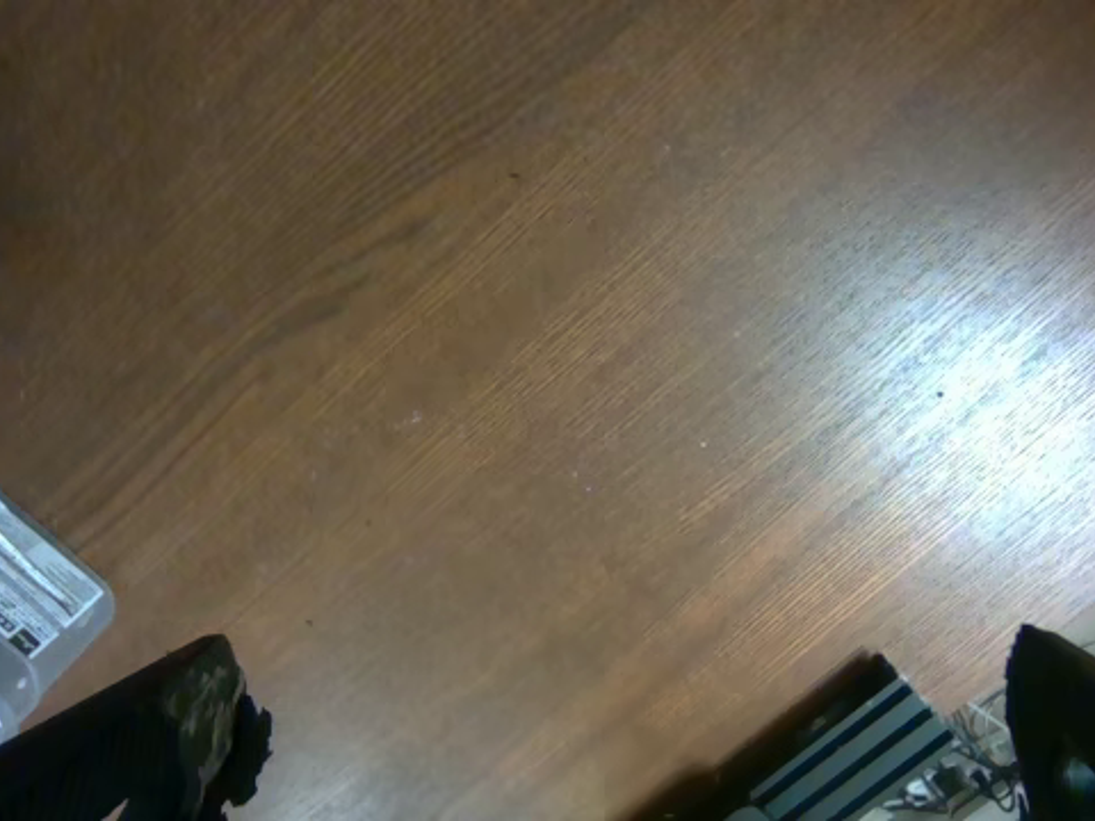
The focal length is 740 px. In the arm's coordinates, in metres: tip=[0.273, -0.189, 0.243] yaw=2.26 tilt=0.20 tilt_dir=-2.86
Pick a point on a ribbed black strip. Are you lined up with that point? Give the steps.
Ribbed black strip: at (890, 703)
Going straight down, the gripper lands at: (556, 350)
Gap right in the image ≈ 0.175 m
Gap up in the image ≈ -0.190 m
Image right, in the arm's axes = (cos(yaw), sin(yaw)) = (cos(2.26), sin(2.26)) = (-0.636, 0.772)
Image up, in the arm's axes = (-sin(yaw), cos(yaw)) = (-0.772, -0.636)
Move = gap right * image right + gap up * image up = 0.175 * (-0.636, 0.772) + (-0.190) * (-0.772, -0.636) = (0.035, 0.256) m
Goal = tip + move = (0.273, -0.189) + (0.035, 0.256) = (0.308, 0.067) m
Distance to move = sqrt(0.035^2 + 0.256^2) = 0.258 m
Lined up (within 0.02 m)? 0.258 >= 0.02, so no
